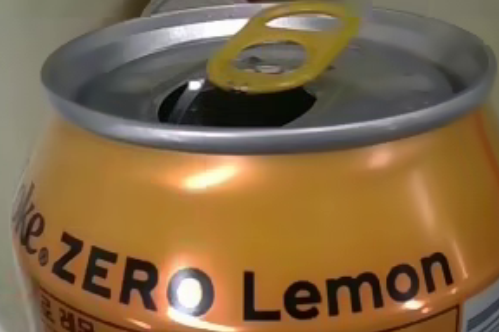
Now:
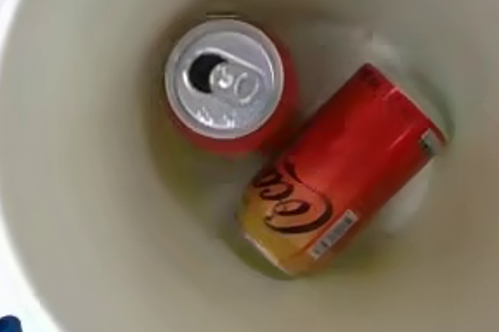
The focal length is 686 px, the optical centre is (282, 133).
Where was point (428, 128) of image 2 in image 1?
moved
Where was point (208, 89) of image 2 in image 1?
moved
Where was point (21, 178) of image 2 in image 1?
out of view
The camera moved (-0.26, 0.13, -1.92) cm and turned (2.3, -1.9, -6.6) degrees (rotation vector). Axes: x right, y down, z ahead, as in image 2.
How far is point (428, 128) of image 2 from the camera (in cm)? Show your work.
Match in image 1: it moved, so can't triangulate
Depth ≈ 36.2 cm
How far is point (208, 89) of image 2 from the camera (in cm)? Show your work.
Match in image 1: it moved, so can't triangulate
Depth ≈ 32.4 cm
